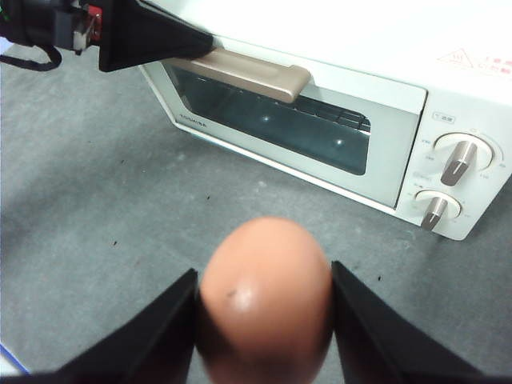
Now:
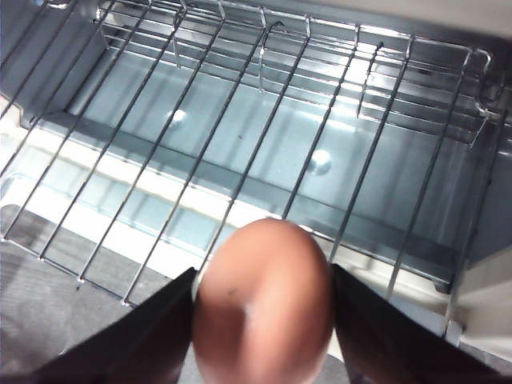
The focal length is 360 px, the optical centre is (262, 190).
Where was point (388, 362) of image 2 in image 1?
on the gripper
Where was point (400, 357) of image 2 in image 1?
on the gripper
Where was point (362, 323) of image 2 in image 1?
on the gripper
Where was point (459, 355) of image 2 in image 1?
on the gripper
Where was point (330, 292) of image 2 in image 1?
on the gripper
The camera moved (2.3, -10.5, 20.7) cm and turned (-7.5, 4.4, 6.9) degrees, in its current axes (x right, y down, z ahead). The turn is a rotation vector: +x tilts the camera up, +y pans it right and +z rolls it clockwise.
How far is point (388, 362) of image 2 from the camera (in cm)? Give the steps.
Match in image 1: it moves with the camera, so can't triangulate
Depth ≈ 7.6 cm
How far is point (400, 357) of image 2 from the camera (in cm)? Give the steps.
Match in image 1: it moves with the camera, so can't triangulate
Depth ≈ 7.1 cm
